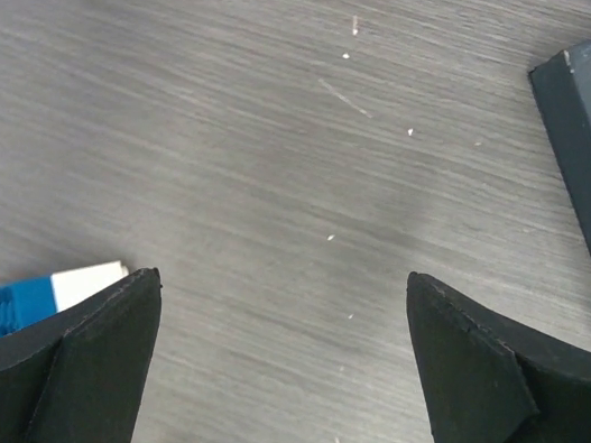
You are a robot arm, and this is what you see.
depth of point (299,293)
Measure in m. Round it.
approx. 0.28 m

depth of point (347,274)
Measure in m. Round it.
approx. 0.27 m

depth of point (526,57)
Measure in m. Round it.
approx. 0.26 m

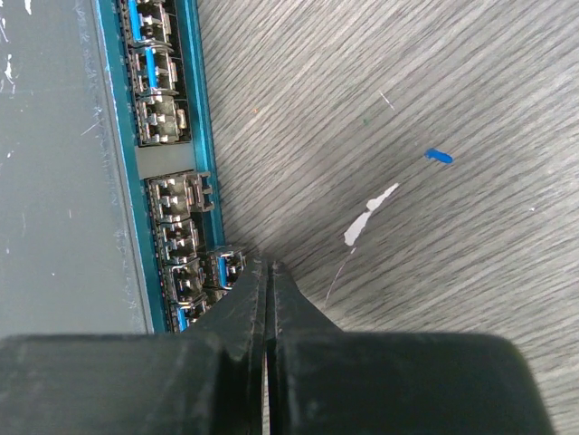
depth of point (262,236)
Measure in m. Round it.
approx. 0.15 m

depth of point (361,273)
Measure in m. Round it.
approx. 0.14 m

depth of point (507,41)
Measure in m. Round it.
approx. 0.10 m

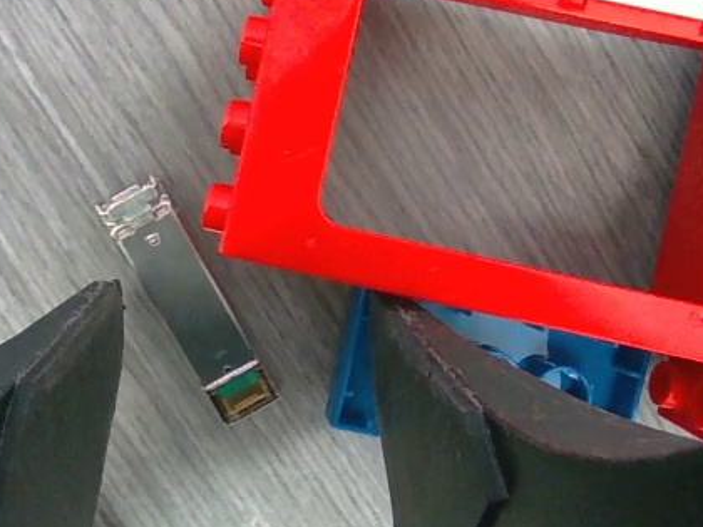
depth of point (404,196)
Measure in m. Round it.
approx. 0.16 m

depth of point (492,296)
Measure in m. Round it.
approx. 0.13 m

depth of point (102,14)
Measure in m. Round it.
approx. 0.15 m

